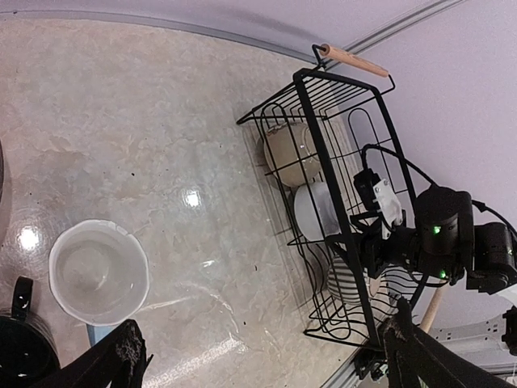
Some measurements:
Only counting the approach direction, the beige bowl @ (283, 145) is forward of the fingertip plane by 37.7cm.
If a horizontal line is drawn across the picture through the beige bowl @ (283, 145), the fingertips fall below it.
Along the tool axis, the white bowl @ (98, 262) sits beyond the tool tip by 14.9cm.
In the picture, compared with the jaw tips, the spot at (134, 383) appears lower.
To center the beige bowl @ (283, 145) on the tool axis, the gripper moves 3.9cm right and 4.1cm down.
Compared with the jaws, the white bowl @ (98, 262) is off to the left.
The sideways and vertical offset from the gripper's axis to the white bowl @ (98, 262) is 17.5cm left and 9.7cm down.
